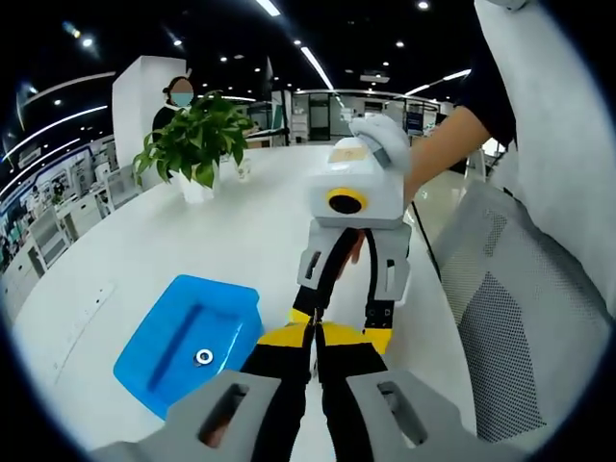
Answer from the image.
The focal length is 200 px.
Q: distance between the table located at (242, 232) and the potted plant located at (191, 144)? Answer in mm. A rough figure will do. Just the number.
292

how far away is the potted plant located at (191, 144) from the camera in this shot
Answer in mm. A rough figure will do. Just the number.
437

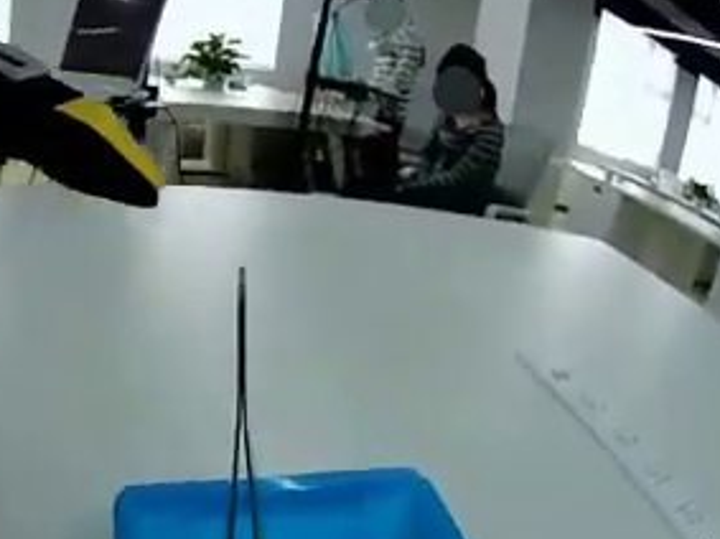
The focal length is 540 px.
Q: distance between the surface at (237, 247) and the surface at (72, 225)? Answer in mm. A rough figure will do. Just the number.
186

how far away is the surface at (214, 1) from the camera in this shot
Answer in mm. A rough figure will do. Just the number.
3865

